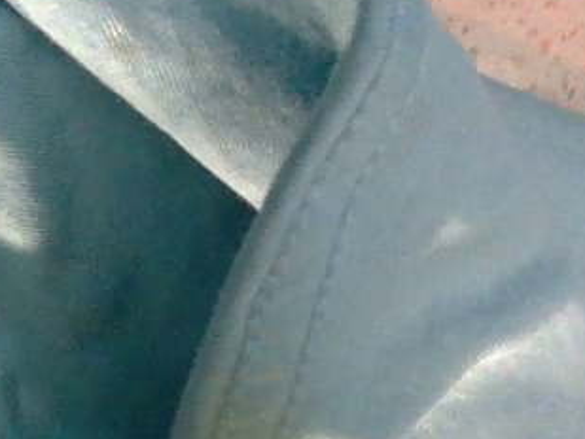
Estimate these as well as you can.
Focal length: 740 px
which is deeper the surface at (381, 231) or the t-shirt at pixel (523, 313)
That would be the t-shirt at pixel (523, 313).
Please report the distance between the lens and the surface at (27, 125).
Close to 95 mm.
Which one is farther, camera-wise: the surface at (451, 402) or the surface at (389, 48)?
Looks like the surface at (451, 402).
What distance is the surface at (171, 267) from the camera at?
The surface at (171, 267) sits about 106 mm away.
